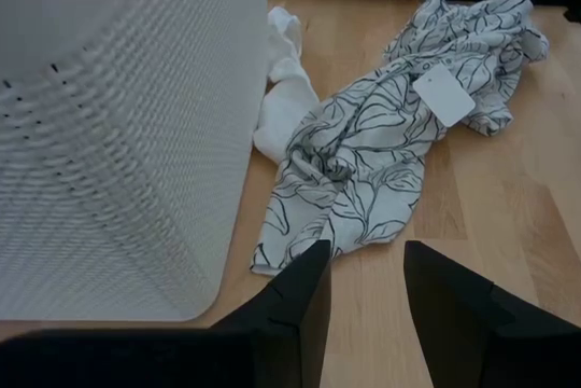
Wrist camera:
What's the approach distance from the fingertips to the leaf-print garment at (x=366, y=171)? -> 17.7 centimeters
Is the pointing axis of your fingers within 1 centimeter of the leaf-print garment at (x=366, y=171)? True or false? -> false
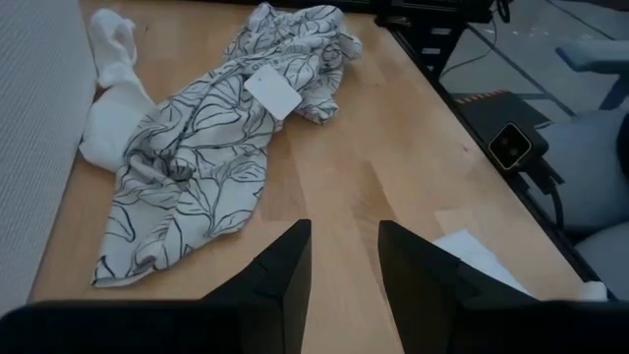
What's the approach distance from the fingertips to the leaf-print garment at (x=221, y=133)? -> 18.4 centimeters
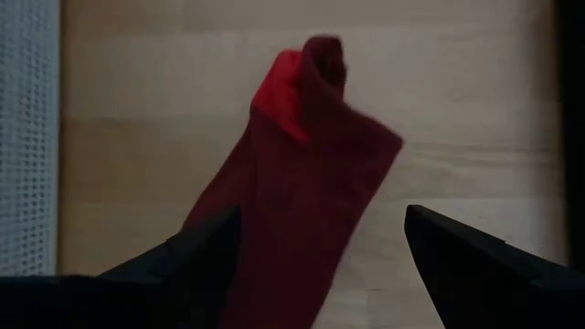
What's the approach distance from the fingertips to the red garment at (x=306, y=197)? -> 3.2 centimeters
